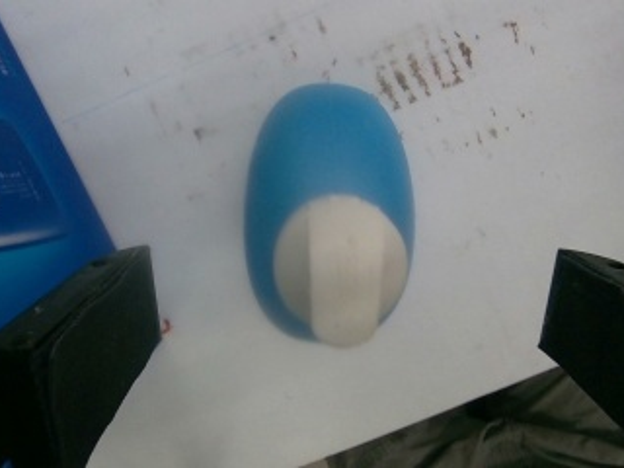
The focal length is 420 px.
distance from camera to the white ribbed cap at pixel 338,266 (inches):
4
camera range to the spot at 387,342 (inches):
12
range to the spot at 550,227 (inches):
12
the spot at 34,199 range from camera (inches):
9
the spot at 509,348 camera depth (inches):
12
the spot at 550,227 / the white ribbed cap at pixel 338,266 distance (inches):
10
less depth (the spot at 373,236 vs the spot at 75,149):
spot at 373,236
